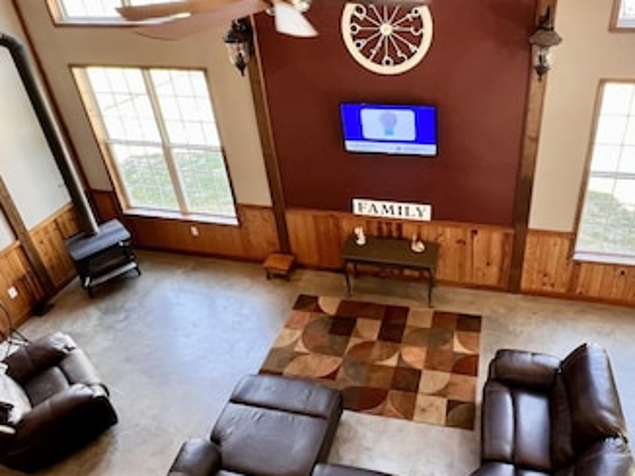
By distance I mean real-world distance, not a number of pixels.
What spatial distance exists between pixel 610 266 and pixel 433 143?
90.1 inches

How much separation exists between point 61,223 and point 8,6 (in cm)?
246

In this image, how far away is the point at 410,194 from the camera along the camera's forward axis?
546cm

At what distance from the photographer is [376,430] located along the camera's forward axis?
15.1 feet

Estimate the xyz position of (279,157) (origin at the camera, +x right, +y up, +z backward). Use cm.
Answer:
(-38, 92, -577)

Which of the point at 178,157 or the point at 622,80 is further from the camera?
the point at 178,157

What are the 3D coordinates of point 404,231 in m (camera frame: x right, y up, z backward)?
(1.01, 0.10, -5.76)

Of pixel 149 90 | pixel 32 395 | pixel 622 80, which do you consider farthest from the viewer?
pixel 149 90

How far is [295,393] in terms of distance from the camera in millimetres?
4420

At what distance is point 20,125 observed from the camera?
19.9 feet

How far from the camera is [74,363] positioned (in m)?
5.16

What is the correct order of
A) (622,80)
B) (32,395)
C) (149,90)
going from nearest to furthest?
(622,80)
(32,395)
(149,90)

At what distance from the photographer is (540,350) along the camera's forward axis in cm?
500

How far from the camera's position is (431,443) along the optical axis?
443 centimetres

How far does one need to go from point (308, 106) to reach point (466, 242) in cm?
226

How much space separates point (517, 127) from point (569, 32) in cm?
98

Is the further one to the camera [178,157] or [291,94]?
[178,157]

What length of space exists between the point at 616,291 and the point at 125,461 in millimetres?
4928

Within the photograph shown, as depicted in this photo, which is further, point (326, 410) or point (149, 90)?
point (149, 90)

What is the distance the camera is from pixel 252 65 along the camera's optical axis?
5.23 meters

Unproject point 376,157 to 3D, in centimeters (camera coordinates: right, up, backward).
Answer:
(65, 87, -534)

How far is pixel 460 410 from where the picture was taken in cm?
465

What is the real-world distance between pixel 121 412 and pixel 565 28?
525 centimetres
